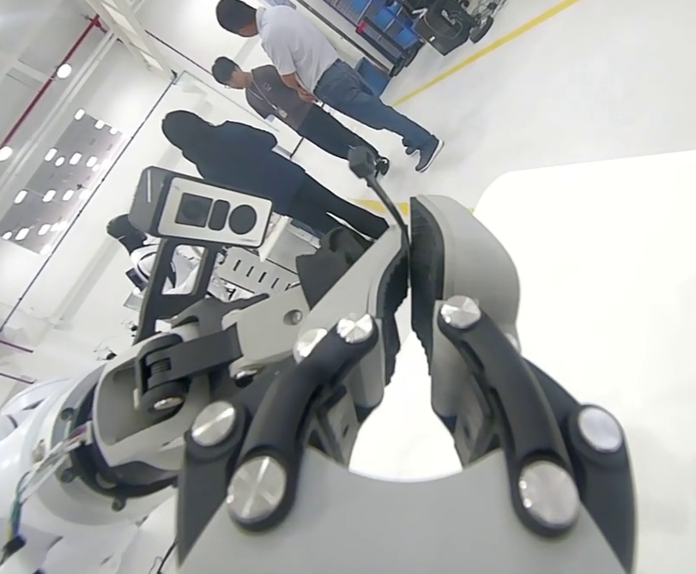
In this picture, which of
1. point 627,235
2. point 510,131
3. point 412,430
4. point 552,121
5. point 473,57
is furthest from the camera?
point 473,57

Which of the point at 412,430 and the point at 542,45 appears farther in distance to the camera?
the point at 542,45

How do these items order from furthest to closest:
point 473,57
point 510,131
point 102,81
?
point 102,81
point 473,57
point 510,131

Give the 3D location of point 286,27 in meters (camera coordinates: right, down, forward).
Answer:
(-0.416, -1.761, 2.396)

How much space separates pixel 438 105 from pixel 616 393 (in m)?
3.38

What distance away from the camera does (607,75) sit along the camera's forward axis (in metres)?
1.40

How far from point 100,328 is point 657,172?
753.1 centimetres

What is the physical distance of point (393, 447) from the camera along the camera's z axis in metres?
0.50

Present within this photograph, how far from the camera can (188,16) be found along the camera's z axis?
6.35 metres

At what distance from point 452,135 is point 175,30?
6.23 m

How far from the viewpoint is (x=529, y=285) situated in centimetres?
40.6

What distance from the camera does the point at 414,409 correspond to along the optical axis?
501mm

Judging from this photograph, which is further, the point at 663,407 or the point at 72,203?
the point at 72,203

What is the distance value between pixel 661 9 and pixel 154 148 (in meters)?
7.16

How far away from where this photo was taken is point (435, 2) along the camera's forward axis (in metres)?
3.12

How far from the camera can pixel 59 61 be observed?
6278 millimetres

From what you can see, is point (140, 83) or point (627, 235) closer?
point (627, 235)

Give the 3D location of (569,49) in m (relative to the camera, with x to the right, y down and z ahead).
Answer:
(1.201, -1.288, 1.720)

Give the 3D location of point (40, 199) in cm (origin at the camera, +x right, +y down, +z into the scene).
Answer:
(-463.7, -145.4, 656.2)

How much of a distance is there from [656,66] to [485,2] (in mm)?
2806

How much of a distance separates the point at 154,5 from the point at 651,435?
8388mm

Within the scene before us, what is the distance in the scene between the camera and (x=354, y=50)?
5004 millimetres

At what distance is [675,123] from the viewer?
1.03 meters
